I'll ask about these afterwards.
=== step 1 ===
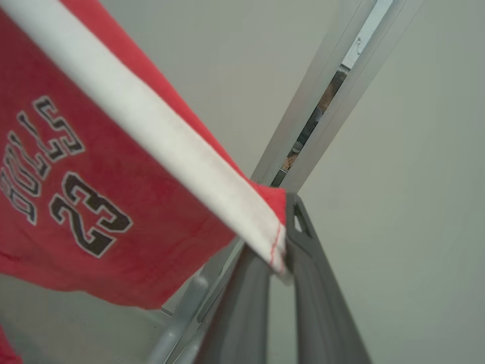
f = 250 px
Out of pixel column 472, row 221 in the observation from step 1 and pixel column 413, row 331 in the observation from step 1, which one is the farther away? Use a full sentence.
In terms of distance to the camera, between pixel column 472, row 221 in the observation from step 1 and pixel column 413, row 331 in the observation from step 1 the larger belongs to pixel column 413, row 331 in the observation from step 1.

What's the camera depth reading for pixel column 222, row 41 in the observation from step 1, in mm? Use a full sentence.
From the lens, pixel column 222, row 41 in the observation from step 1 is about 364 millimeters away.

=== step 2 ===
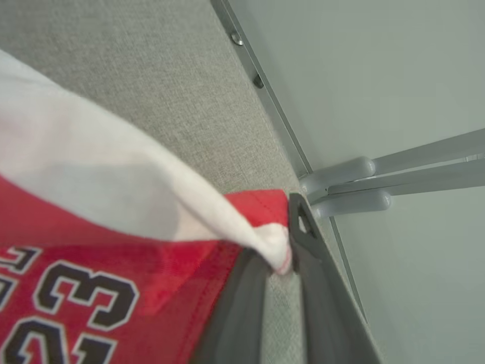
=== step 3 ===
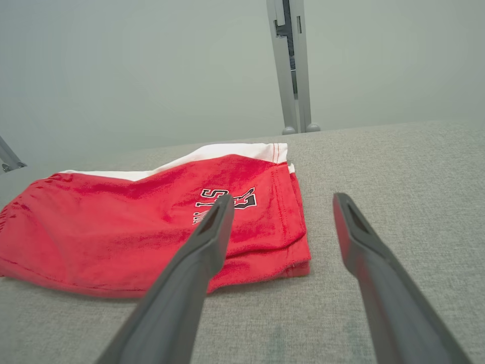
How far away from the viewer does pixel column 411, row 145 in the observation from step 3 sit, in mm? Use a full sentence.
The z-distance from the camera to pixel column 411, row 145 in the observation from step 3 is 290 millimeters.

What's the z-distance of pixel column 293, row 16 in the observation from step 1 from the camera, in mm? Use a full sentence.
Looking through the camera, pixel column 293, row 16 in the observation from step 1 is about 329 millimeters away.

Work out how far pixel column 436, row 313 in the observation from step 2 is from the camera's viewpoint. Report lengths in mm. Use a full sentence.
As far as I can tell, pixel column 436, row 313 in the observation from step 2 is 442 millimeters from the camera.

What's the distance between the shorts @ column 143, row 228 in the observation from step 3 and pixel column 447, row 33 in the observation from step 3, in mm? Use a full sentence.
In the real scene, the shorts @ column 143, row 228 in the observation from step 3 and pixel column 447, row 33 in the observation from step 3 are separated by 706 millimeters, point to point.

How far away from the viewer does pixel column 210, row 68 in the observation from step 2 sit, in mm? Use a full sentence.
The distance from the camera to pixel column 210, row 68 in the observation from step 2 is 183 millimeters.

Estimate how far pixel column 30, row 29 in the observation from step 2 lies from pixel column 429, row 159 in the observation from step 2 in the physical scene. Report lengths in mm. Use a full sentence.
The vector from pixel column 429, row 159 in the observation from step 2 to pixel column 30, row 29 in the observation from step 2 has a length of 433 millimeters.

